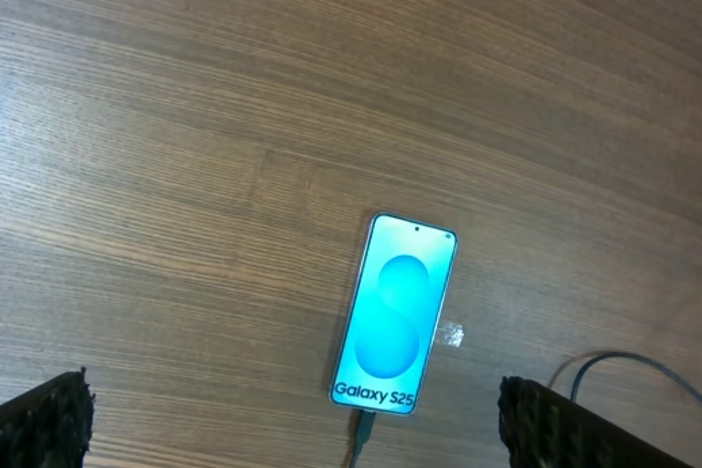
**tcp to the phone at (x=409, y=250) along the approach axis, how far**
Approximately 22.2 cm.

**How far left or right should I steer the arm to line up with the phone at (x=409, y=250)?**
From here, 7.8 cm to the right.

